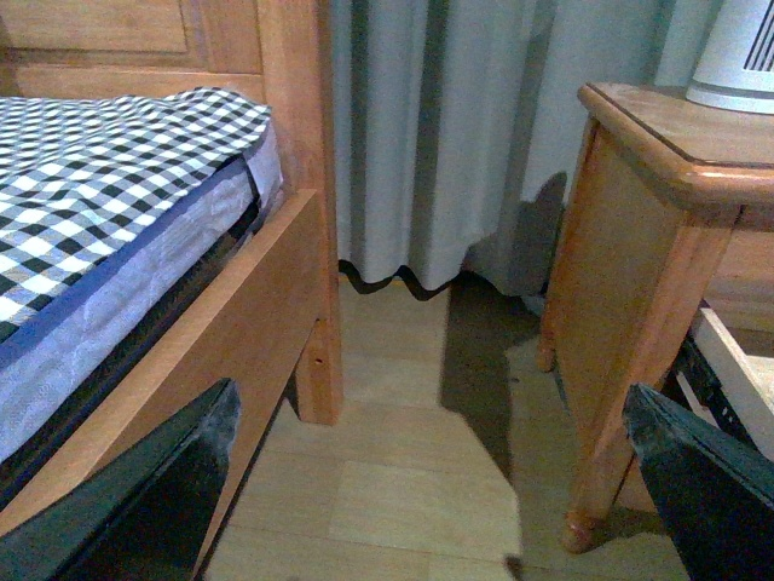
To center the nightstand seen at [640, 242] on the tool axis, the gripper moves 9.0in to the right and 4.3in down.
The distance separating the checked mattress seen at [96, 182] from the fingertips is 10.7in.
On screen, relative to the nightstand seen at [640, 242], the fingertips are lower.
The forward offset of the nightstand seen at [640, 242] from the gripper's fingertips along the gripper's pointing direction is 13.2in.
